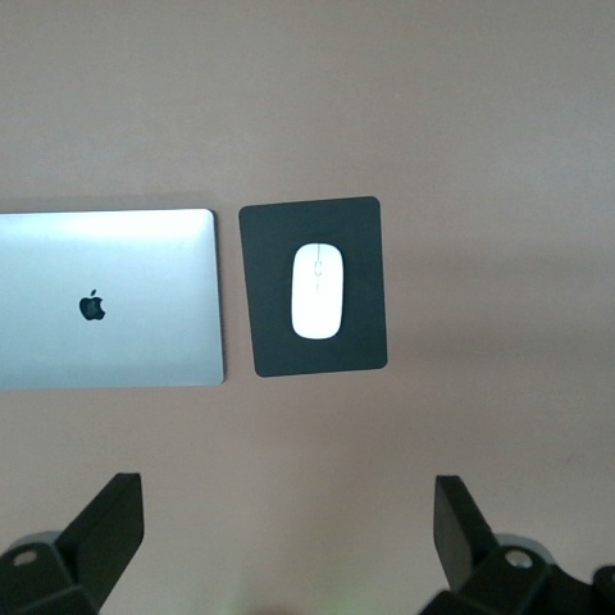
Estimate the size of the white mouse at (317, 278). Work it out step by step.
Real size ≈ 11.1 cm
Opposite edges: (317, 244), (317, 338)
Size in pixels = 338 − 244 = 94 px
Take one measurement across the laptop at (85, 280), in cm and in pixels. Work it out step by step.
Real size ≈ 21.0 cm
Opposite edges: (84, 213), (88, 387)
Size in pixels = √((88 − 84)² + (387 − 213)²) = 174 px
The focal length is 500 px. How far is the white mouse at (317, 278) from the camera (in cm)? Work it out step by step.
Distance = focal length × real size / size in pixels = 500 × 11.1 / 94 = 59.0 cm
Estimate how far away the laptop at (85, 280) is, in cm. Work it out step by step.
Distance = focal length × real size / size in pixels = 500 × 21.0 / 174 = 60.3 cm
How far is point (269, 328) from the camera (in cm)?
60.3
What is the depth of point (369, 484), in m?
0.65
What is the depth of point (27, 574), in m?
0.10
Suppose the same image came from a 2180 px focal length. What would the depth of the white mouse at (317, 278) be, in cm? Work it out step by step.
Distance = focal length × real size / size in pixels = 2180 × 11.1 / 94 = 257.4 cm
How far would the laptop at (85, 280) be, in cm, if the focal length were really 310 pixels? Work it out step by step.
Distance = focal length × real size / size in pixels = 310 × 21.0 / 174 = 37.4 cm
